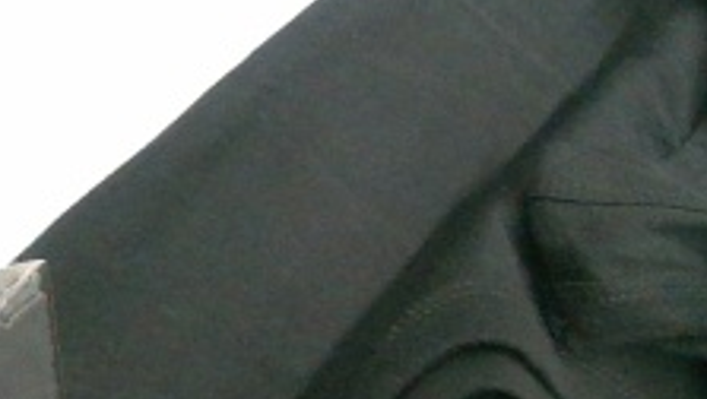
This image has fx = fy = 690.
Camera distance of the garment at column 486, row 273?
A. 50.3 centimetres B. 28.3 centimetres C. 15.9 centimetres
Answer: C
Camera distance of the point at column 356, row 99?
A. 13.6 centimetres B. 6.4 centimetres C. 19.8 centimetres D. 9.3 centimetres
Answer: C
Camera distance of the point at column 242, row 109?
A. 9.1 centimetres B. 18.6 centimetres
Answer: B
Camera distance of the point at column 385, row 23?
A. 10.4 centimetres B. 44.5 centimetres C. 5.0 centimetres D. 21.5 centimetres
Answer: D
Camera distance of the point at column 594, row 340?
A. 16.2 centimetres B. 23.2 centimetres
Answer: A
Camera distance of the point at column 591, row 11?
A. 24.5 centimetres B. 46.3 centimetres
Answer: A
